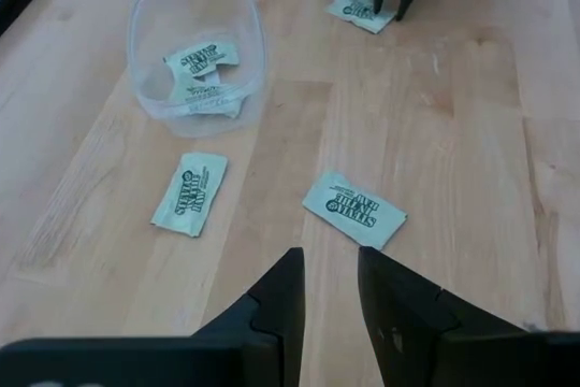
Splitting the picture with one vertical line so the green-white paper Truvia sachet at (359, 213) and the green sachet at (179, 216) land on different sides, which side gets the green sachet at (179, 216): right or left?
left
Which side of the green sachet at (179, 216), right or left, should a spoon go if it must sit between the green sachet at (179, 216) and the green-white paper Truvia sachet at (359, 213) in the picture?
right
